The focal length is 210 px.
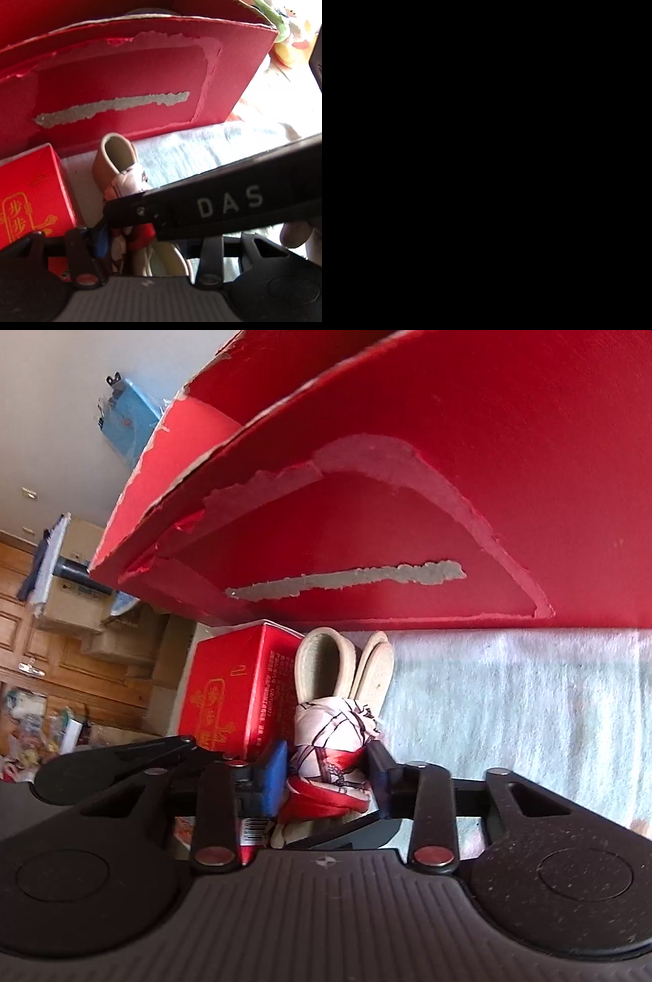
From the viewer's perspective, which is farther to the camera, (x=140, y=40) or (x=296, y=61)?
(x=296, y=61)

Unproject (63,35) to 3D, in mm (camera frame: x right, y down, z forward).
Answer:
(-46, -62, 79)

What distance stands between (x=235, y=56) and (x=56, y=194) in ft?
0.54

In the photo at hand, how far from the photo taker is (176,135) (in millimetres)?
208

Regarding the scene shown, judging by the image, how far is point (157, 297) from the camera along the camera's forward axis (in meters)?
0.05

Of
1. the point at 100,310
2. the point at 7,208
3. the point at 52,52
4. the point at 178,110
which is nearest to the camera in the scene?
the point at 100,310

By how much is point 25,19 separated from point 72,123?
19.3 cm

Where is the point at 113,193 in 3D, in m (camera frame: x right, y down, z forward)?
(-0.031, 0.021, 0.132)

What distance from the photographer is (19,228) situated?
11.0 centimetres

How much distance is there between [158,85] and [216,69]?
1.92 inches

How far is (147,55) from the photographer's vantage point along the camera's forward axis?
4.44 inches

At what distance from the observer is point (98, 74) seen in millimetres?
112

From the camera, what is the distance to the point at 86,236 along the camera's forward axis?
0.09 m

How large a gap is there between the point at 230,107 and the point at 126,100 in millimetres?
118

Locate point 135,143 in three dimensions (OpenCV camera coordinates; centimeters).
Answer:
(-2.4, -1.7, 19.8)

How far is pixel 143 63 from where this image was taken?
117mm

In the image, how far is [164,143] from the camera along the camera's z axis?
0.20 metres

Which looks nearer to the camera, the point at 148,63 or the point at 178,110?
the point at 148,63

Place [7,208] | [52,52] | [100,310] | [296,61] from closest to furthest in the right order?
[100,310]
[52,52]
[7,208]
[296,61]

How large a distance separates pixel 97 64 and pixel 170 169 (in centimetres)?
11.8

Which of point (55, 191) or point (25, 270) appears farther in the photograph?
point (55, 191)

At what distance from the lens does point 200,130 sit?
0.705 ft

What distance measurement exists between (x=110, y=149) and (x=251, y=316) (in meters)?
0.14
